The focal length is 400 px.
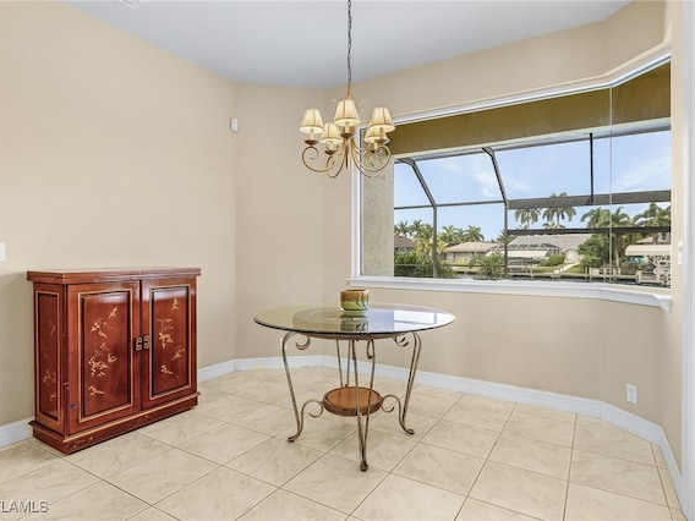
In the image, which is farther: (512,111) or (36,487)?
(512,111)

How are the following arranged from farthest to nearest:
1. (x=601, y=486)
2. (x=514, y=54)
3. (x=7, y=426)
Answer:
(x=514, y=54) → (x=7, y=426) → (x=601, y=486)

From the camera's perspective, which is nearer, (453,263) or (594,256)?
(594,256)

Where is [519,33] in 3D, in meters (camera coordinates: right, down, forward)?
(1.31, -1.73, 3.05)

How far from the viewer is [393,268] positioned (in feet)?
13.1

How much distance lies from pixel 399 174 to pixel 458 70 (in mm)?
1050

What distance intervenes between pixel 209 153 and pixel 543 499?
362 cm

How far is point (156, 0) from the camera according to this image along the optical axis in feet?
8.87

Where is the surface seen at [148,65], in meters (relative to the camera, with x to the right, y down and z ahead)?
(-1.60, -1.57, 3.27)

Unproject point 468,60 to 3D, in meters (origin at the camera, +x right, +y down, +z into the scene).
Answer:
(1.02, -1.69, 3.38)

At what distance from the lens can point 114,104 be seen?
3.05 metres

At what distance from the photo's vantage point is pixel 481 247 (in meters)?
3.52

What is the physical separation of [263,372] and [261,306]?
0.65 m

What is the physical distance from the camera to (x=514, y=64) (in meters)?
3.18

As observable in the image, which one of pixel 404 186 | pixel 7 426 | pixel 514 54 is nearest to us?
pixel 7 426

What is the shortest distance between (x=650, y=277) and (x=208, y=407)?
10.6 ft

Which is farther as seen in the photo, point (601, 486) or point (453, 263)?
point (453, 263)

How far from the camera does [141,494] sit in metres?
1.97

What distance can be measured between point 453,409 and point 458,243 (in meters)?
1.43

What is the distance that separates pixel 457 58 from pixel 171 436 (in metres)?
3.63

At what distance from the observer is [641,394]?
2.53 m

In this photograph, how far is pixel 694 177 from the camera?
5.59 ft

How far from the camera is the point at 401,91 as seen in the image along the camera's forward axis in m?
3.72
